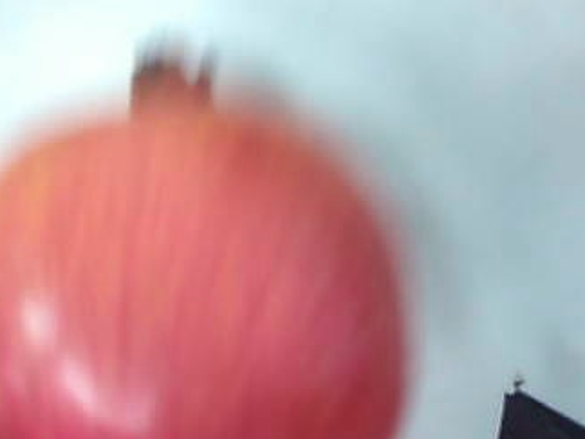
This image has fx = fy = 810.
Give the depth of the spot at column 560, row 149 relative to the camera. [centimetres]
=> About 17.5 cm.
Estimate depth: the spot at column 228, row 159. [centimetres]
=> About 12.3 cm.
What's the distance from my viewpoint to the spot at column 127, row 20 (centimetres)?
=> About 18.6 cm.
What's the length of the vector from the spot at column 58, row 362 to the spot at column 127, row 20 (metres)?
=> About 0.100 m.
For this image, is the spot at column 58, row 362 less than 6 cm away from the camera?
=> No.
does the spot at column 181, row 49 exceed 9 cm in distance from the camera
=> Yes.
